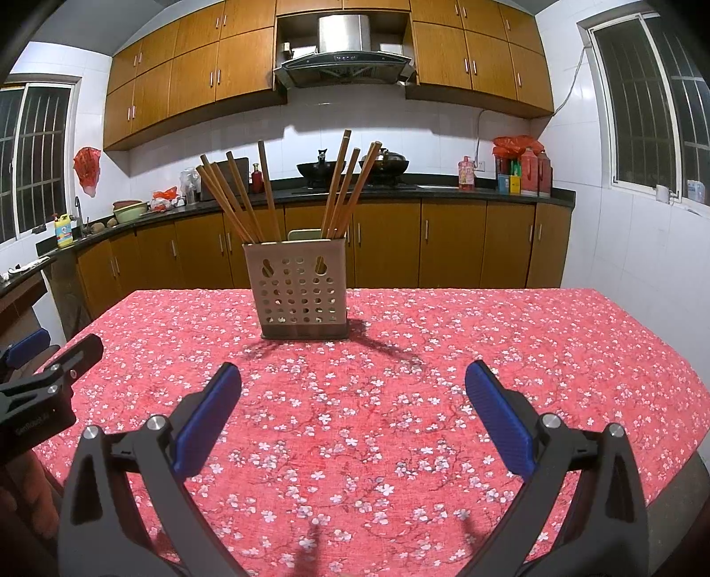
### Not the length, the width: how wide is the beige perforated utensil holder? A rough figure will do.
13 centimetres

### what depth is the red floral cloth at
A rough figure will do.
20 centimetres

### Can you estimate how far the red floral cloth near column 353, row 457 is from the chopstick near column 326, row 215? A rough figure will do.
26 centimetres

